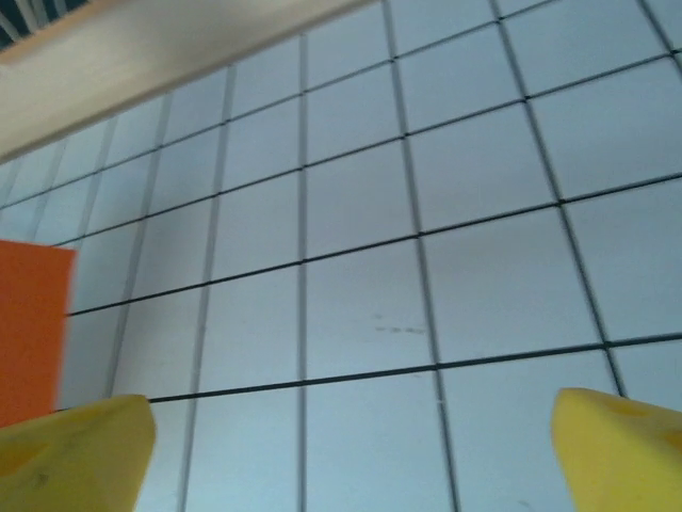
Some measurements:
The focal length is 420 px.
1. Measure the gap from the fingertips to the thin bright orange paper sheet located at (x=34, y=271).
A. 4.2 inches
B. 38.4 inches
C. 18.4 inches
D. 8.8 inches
D. 8.8 inches
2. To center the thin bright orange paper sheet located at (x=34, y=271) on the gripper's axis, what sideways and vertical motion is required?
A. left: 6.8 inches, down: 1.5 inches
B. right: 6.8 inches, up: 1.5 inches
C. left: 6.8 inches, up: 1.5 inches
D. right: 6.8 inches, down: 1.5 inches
A. left: 6.8 inches, down: 1.5 inches
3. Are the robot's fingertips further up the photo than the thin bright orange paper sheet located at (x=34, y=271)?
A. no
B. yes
A. no
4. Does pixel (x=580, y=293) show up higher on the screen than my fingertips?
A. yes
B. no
A. yes
